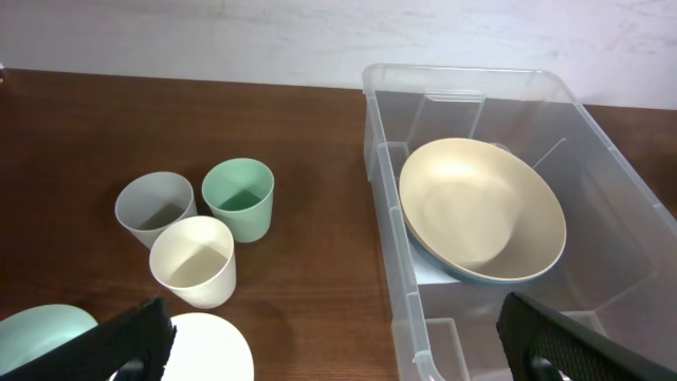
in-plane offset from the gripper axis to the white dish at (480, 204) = right: 0.197 m; down: 0.155 m
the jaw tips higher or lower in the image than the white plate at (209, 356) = higher
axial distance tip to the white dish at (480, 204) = 0.350 m
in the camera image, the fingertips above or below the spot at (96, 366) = above
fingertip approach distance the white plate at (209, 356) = 0.155 m
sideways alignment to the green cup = left: 0.122 m
